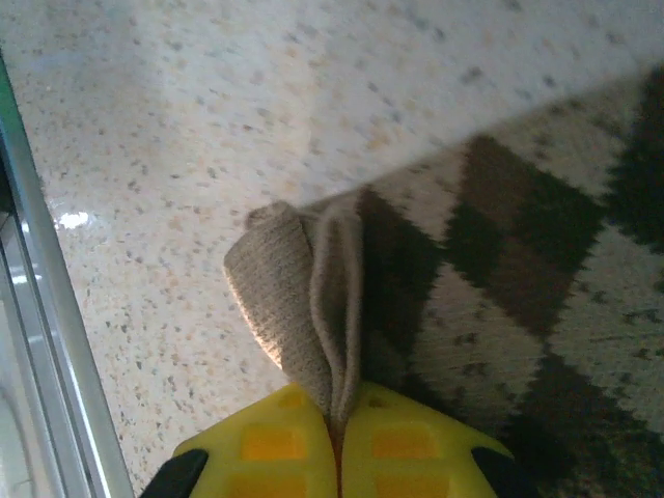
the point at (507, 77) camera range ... 0.080 m.
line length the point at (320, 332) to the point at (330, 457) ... 0.024 m.
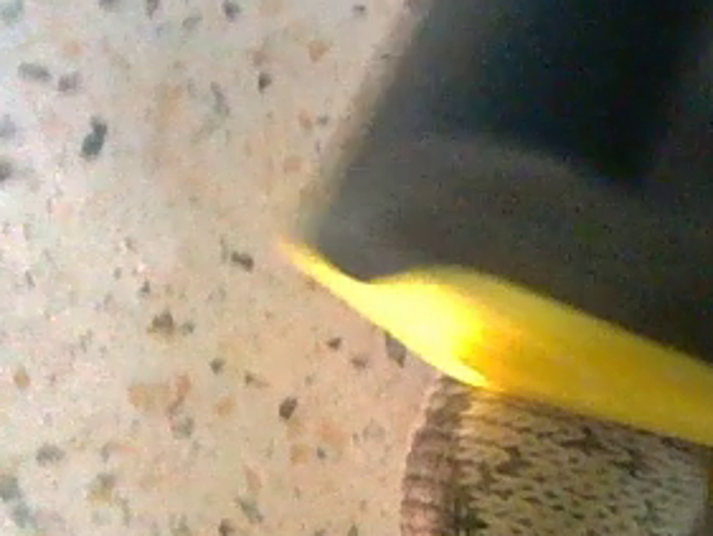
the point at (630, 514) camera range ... 0.085 m.
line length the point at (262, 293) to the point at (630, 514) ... 0.046 m.
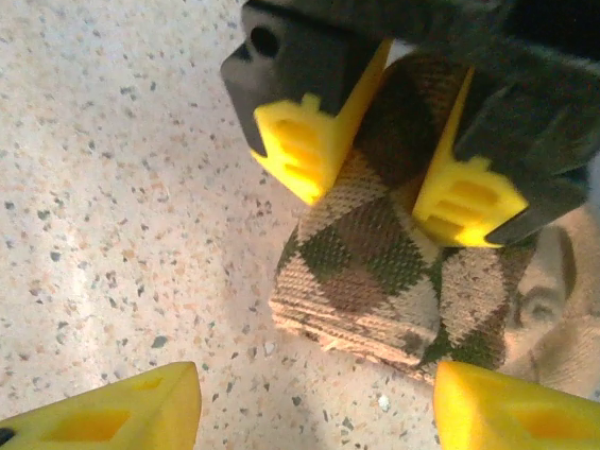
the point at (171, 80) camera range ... 0.171 m.
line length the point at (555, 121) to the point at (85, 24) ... 0.188 m.
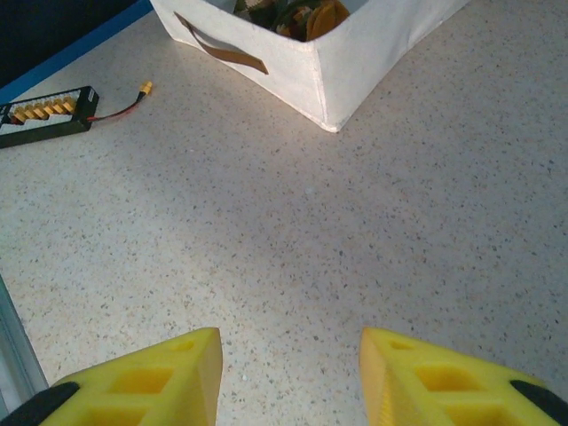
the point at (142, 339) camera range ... 0.296 m.
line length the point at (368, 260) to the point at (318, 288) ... 0.049 m.
